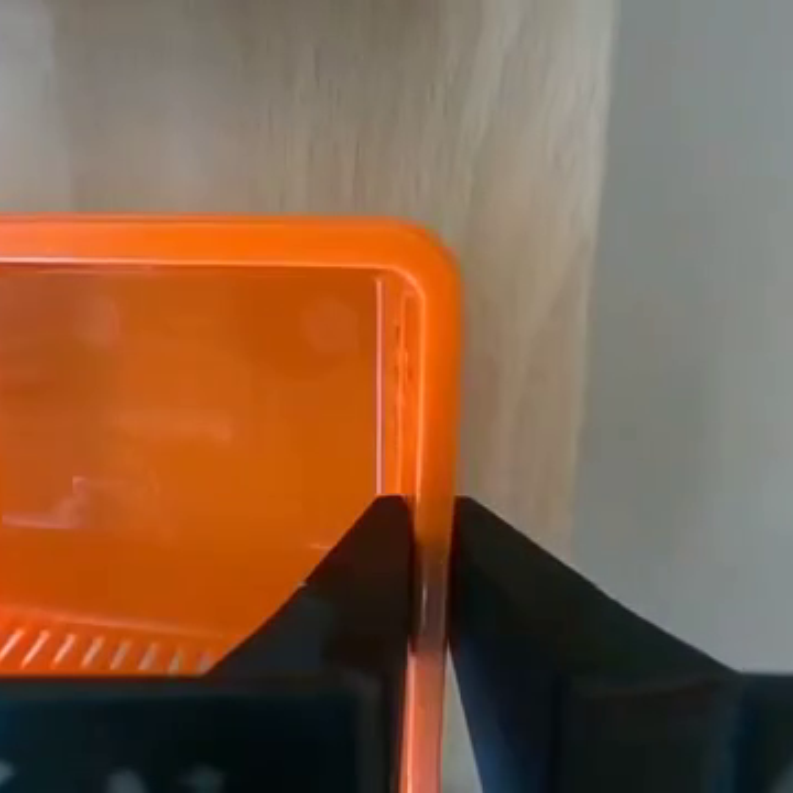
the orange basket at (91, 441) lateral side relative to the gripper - left
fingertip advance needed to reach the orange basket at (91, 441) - 7.9 cm
